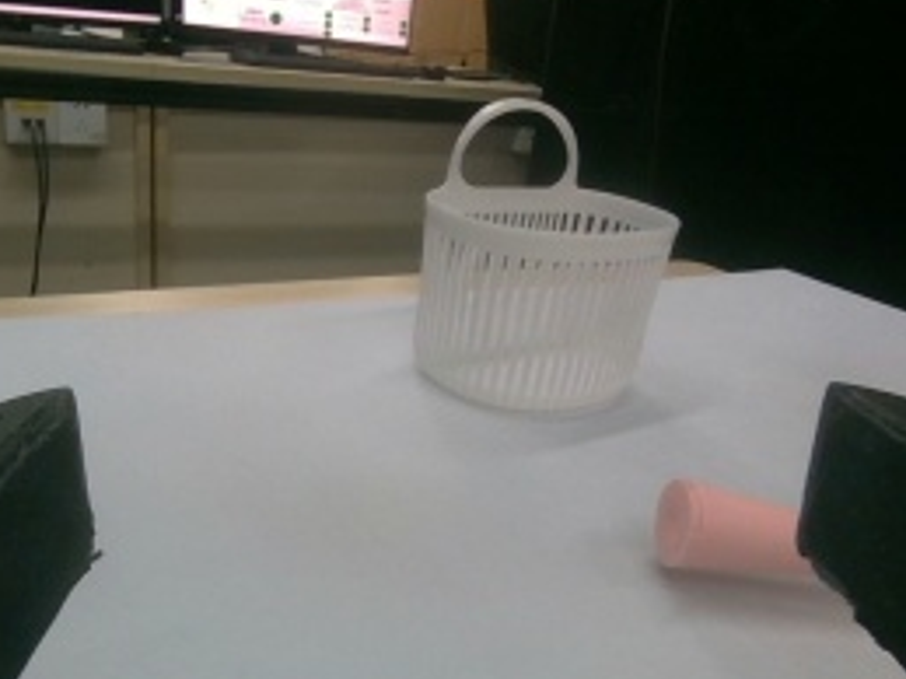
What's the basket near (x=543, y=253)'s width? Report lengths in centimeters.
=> 12.2 centimeters or so.
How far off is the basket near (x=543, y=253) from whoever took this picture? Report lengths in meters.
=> Maybe 0.337 meters.
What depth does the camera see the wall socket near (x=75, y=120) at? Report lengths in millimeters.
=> The depth is 1340 millimeters.
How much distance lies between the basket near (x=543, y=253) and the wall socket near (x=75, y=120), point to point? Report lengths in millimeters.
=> Around 1231 millimeters.
